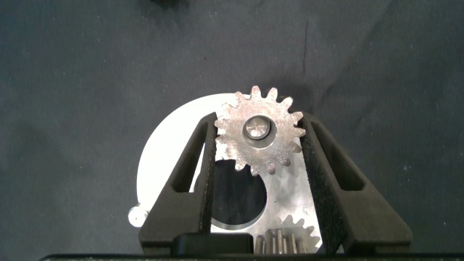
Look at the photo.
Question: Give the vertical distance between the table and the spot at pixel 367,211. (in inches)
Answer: 3.4 in

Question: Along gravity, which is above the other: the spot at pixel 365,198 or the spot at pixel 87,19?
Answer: the spot at pixel 365,198

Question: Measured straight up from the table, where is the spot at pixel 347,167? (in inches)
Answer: 2.7 in

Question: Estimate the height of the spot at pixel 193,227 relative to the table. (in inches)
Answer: 3.8 in

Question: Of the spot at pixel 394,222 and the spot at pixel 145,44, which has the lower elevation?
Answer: the spot at pixel 145,44

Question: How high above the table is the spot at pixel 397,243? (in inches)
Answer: 3.7 in

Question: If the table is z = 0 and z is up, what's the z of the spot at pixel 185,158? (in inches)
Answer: 2.9 in

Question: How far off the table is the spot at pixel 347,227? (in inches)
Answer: 3.6 in

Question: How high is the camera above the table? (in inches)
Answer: 6.2 in

